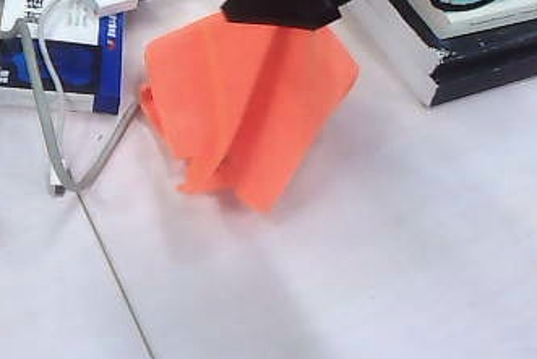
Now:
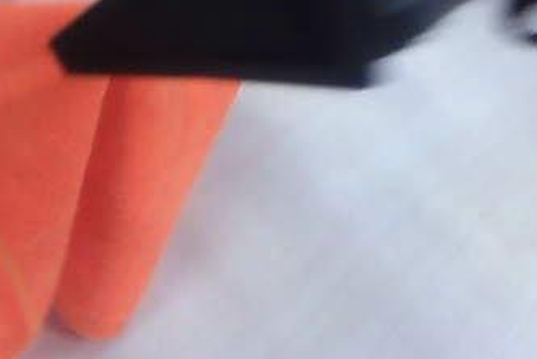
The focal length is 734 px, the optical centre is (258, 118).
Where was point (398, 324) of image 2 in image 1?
[464, 266]
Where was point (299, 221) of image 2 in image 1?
[397, 189]
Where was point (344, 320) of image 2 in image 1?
[420, 255]
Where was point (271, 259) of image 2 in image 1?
[371, 208]
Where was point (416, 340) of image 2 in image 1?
[477, 279]
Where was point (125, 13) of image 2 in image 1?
out of view
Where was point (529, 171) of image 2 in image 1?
out of view
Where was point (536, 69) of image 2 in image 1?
out of view
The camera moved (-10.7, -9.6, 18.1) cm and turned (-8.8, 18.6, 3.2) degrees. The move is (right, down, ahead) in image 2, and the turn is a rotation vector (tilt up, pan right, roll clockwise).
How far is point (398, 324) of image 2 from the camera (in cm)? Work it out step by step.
In image 1: (464, 266)
Lens distortion: small
With the camera's turn undone = (464, 266) rotated by (8.8, -18.6, -3.2) degrees = (223, 143)
Parallax in y = 143 - 324 = -181 px
Pixels from centre = 143 - 118 = 25 px
Depth = (focal length * move down - pixels from centre * move ahead) / parallax = (734 * (-9.6) - 25 * 18.1) / (-181) = (-7046.4 - 452.5) / (-181) = -7498.9 / (-181) = 41.4 cm
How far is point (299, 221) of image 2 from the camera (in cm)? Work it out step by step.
In image 1: (397, 189)
Lens distortion: small
With the camera's turn undone = (397, 189) rotated by (8.8, -18.6, -3.2) degrees = (157, 74)
Parallax in y = 74 - 221 = -147 px
Pixels from centre = 74 - 118 = -44 px
Depth = (focal length * move down - pixels from centre * move ahead) / parallax = (734 * (-9.6) - (-44) * 18.1) / (-147) = (-7046.4 - (-796.4)) / (-147) = -6250 / (-147) = 42.5 cm
